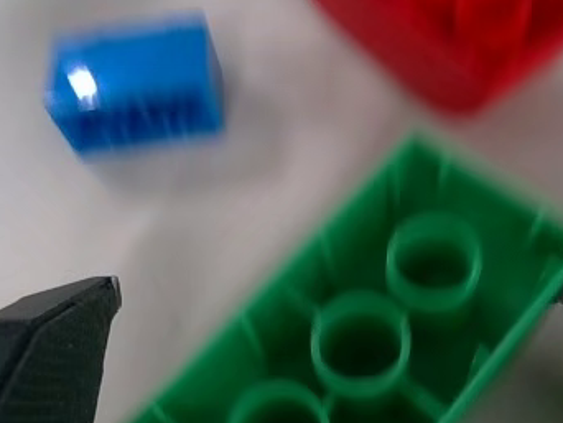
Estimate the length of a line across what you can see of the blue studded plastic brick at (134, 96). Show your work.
Actual span ≈ 2.4 cm
Endpoints: (122, 27), (142, 143)
Apparent span = √((142 - 122)² + (143 - 27)²) = 118 px
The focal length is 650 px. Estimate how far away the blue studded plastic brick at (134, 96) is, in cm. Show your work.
Depth = focal length · actual span / apparent span = 650 · 2.4 / 118 = 13.2 cm
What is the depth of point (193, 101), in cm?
12.8
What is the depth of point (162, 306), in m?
0.121
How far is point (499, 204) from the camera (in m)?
0.098
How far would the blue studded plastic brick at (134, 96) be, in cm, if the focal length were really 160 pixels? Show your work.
Depth = focal length · actual span / apparent span = 160 · 2.4 / 118 = 3.3 cm
